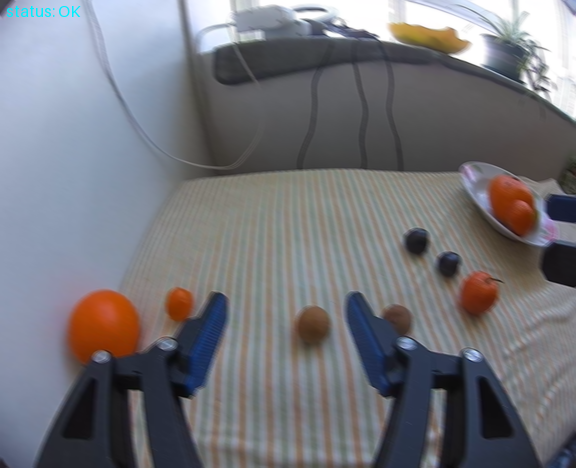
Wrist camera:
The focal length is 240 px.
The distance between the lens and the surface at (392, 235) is 9 inches.
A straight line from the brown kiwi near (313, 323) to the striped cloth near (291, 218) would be 5 inches long.
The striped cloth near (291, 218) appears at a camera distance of 10 inches.
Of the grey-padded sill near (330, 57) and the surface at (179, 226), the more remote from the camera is the grey-padded sill near (330, 57).
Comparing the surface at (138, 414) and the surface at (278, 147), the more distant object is the surface at (278, 147).
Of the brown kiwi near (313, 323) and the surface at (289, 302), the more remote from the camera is the surface at (289, 302).
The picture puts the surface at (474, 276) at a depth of 6 inches.
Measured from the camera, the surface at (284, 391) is 5 inches away.
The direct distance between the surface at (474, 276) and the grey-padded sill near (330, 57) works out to 15 inches.
